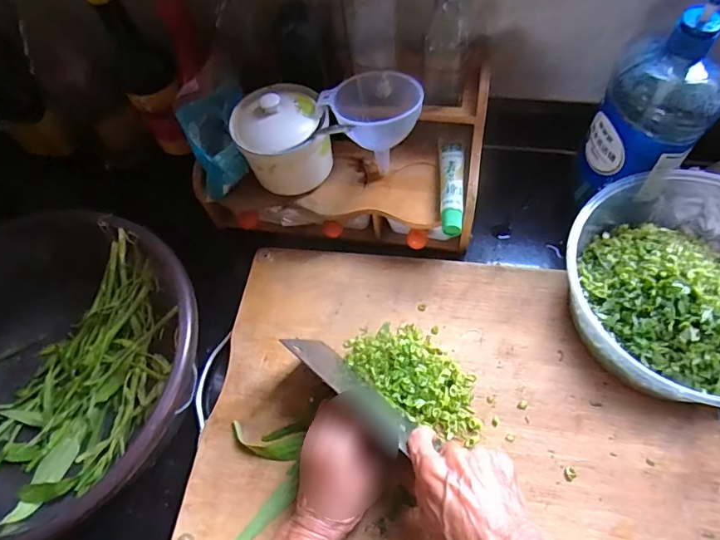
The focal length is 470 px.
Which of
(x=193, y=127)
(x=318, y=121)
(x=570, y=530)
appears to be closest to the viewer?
(x=570, y=530)

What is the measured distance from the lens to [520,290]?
1.659 feet

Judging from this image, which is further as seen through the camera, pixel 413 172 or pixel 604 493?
pixel 413 172

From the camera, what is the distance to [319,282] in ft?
1.78

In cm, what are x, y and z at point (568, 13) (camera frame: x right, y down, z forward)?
(22.7, -27.8, 49.4)

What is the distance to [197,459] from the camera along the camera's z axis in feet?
1.52

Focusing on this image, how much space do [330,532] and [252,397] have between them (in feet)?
0.52

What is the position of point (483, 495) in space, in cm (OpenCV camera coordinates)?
(8.5, 15.4, 31.4)

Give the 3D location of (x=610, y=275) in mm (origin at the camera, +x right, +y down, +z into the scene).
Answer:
(252, 5, 453)

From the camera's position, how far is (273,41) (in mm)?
521

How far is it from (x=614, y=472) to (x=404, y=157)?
38.9 cm

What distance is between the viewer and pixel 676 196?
1.678ft

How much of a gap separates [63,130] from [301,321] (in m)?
0.42

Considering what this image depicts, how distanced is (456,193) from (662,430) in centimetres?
30.2

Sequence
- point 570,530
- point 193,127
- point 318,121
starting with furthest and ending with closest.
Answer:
1. point 193,127
2. point 318,121
3. point 570,530

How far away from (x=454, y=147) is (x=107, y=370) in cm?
44.4

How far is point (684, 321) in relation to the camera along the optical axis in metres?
0.40

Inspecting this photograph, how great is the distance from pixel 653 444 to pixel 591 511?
0.285ft

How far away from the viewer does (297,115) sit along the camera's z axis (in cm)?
47.4

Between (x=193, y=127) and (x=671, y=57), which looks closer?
(x=671, y=57)

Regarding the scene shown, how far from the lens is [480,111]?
49.4 centimetres

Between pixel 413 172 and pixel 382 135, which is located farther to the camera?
pixel 413 172

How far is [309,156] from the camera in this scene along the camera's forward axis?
0.48 metres
